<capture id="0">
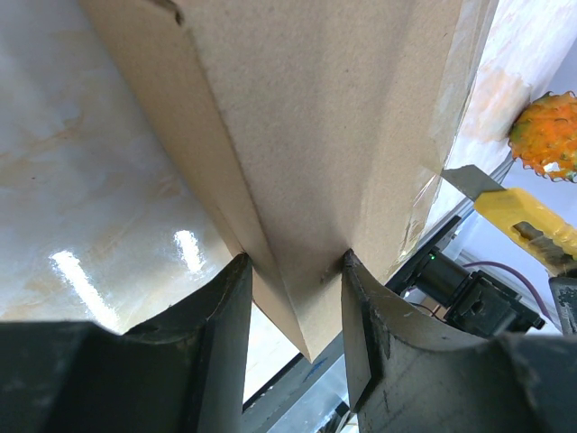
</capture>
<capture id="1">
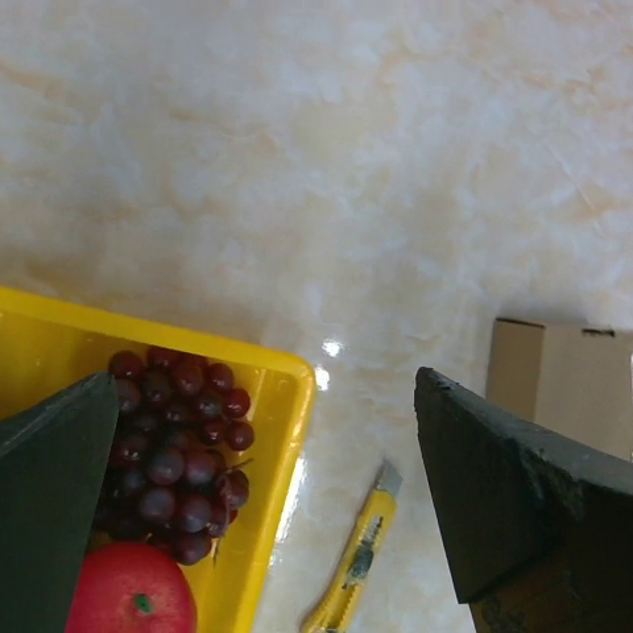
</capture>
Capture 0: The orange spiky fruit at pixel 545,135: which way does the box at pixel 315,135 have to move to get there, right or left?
Right.
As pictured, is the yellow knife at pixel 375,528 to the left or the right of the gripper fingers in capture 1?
Right.
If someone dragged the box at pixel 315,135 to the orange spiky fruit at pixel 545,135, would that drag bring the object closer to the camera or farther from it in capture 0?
Farther.
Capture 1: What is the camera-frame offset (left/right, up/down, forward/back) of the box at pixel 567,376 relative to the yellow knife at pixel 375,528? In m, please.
Right 0.128 metres / up 0.115 metres / back 0.027 metres.
